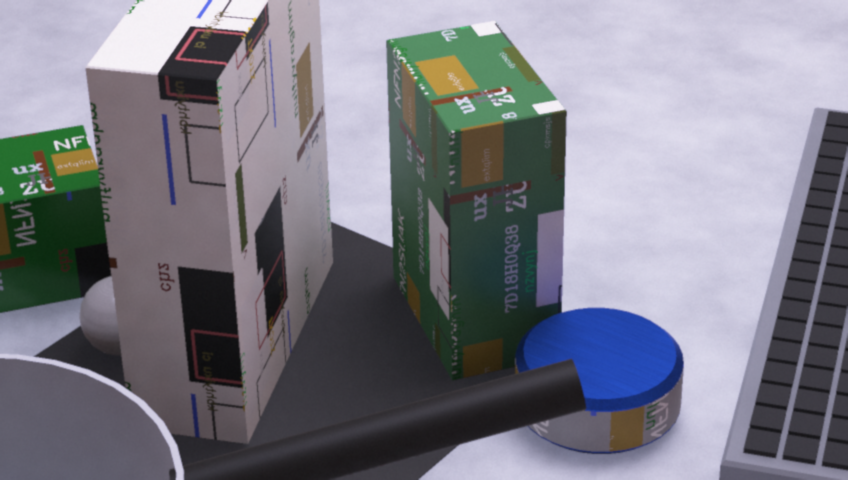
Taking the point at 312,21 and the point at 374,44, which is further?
the point at 374,44

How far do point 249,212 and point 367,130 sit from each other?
1.020 feet

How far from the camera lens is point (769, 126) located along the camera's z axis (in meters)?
1.27

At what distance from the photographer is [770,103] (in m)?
1.29

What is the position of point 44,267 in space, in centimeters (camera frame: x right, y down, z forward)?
(-20.9, 1.5, 110.8)

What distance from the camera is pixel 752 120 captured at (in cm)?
127.6

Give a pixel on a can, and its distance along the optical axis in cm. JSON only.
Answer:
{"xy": [612, 378], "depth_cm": 99.8}

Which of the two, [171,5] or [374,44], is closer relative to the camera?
[171,5]

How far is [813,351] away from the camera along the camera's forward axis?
1045 mm

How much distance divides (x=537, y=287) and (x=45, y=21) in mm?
519

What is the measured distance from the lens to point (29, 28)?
1.40 meters

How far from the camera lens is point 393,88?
1056 mm

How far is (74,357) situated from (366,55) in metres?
0.37

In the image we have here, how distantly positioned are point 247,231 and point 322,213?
0.471 ft

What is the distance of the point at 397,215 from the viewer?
3.607 ft

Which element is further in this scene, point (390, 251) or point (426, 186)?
point (390, 251)

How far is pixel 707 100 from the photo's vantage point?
1298mm

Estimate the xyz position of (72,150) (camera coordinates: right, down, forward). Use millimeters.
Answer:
(-196, -50, 1121)
